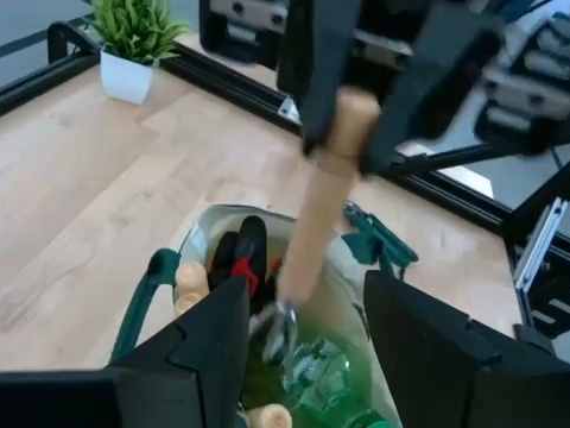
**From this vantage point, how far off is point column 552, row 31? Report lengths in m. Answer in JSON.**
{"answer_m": 0.165}

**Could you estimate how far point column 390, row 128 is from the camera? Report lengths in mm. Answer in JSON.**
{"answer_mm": 125}

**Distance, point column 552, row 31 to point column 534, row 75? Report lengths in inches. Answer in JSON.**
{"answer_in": 0.7}

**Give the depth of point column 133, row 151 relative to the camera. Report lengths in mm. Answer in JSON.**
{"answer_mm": 481}

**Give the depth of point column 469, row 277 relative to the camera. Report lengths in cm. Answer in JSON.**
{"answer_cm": 55.9}

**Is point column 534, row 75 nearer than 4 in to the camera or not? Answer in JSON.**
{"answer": false}

